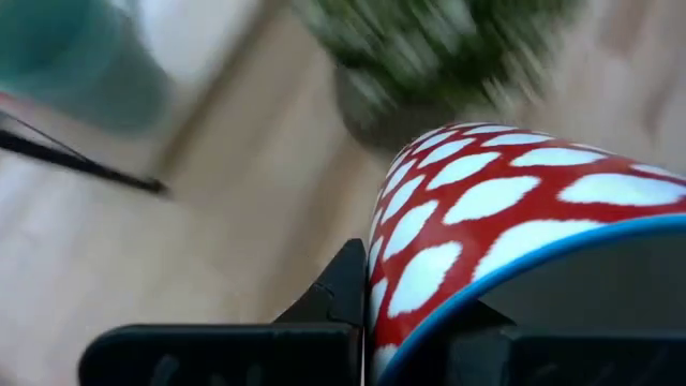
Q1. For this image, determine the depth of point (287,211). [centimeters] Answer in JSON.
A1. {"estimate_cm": 32.3}

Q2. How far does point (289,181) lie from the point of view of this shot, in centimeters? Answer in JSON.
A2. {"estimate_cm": 32.9}

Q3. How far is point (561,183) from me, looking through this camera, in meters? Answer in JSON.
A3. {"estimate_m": 0.063}

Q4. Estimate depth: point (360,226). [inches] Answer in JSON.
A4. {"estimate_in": 12.6}

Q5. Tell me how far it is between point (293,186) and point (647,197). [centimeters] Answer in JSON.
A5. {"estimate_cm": 29.1}

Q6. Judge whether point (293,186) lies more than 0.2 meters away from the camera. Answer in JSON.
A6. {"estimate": true}

